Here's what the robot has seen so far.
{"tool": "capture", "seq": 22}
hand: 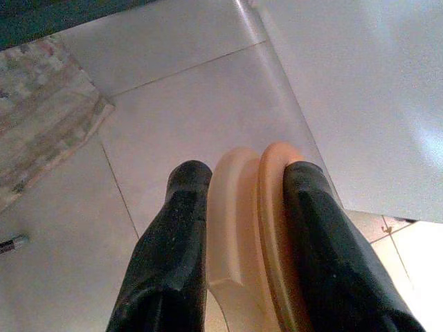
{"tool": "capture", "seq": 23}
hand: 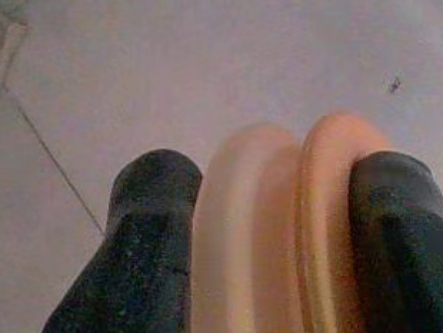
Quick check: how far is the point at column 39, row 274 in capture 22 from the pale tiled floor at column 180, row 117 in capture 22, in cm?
About 49.5 centimetres
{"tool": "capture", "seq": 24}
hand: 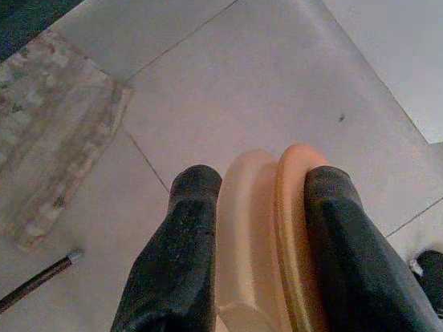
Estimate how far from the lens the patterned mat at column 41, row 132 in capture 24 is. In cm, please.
About 72.0 centimetres
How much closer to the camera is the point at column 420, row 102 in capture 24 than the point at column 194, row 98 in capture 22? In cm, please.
13.6 centimetres
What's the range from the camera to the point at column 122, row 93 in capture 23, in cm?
About 69.7 centimetres
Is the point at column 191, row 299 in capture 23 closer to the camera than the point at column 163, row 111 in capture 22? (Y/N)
Y
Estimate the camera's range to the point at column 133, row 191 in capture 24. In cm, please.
About 71.4 centimetres
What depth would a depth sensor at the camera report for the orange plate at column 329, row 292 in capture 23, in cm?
About 7.2 centimetres
